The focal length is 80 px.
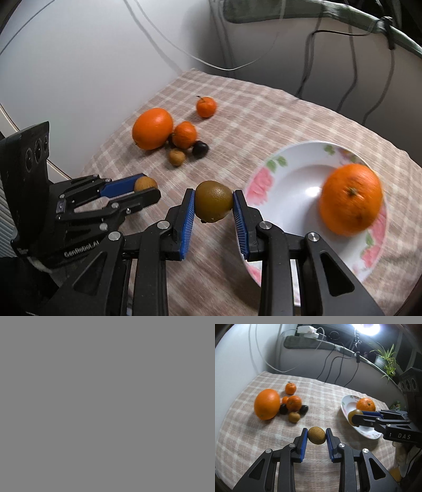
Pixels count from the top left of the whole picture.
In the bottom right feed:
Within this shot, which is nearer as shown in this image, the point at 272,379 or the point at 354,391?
the point at 272,379

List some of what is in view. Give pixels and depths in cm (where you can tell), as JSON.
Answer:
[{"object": "small tan fruit", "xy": [316, 437], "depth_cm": 9.7}, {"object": "checked cloth", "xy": [247, 440]}]

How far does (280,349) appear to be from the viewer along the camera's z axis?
0.335 m

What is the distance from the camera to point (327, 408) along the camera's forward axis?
239 millimetres

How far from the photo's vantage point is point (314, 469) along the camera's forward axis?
0.118 m

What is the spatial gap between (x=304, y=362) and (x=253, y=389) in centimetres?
32.3

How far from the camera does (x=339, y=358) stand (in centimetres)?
38.1

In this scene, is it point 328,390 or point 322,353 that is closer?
point 328,390

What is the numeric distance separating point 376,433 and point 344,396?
161mm

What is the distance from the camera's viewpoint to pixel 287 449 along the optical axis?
0.227ft

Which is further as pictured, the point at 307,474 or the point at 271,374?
the point at 271,374

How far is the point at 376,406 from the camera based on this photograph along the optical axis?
1.153 feet

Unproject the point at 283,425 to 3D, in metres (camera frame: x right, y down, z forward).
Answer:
(-0.074, 0.034, 0.165)

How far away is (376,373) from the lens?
1.346 feet

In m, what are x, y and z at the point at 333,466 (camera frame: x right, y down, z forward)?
(0.032, 0.114, 0.127)

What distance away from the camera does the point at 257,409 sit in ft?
0.411

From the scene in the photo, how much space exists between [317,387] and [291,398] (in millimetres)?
153

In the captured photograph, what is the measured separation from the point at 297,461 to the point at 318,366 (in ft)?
1.551
